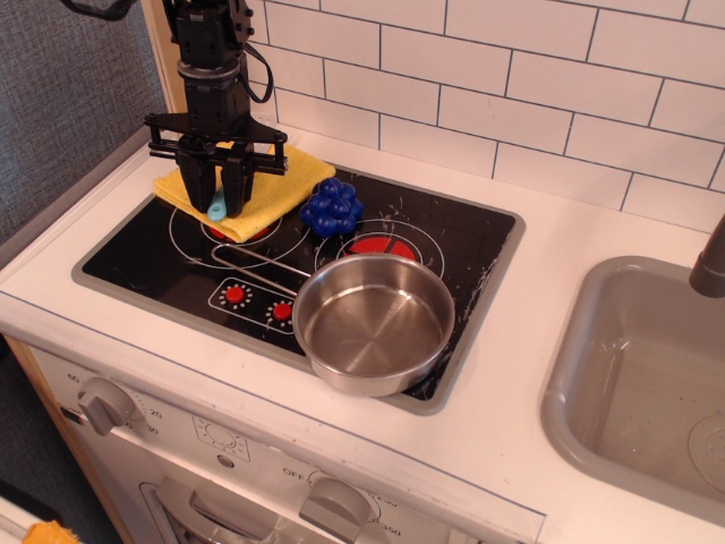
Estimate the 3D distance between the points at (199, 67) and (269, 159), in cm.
7.7
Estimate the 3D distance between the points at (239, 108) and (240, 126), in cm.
1.3
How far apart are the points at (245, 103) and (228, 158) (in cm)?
4.2
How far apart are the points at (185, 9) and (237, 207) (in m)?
0.138
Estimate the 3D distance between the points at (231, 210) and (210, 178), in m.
0.032
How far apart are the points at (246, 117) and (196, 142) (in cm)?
3.9
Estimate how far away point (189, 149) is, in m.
0.481
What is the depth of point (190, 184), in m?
0.494
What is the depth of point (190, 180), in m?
0.492
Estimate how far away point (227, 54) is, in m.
0.440
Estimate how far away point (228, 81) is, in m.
0.450
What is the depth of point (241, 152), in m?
0.479
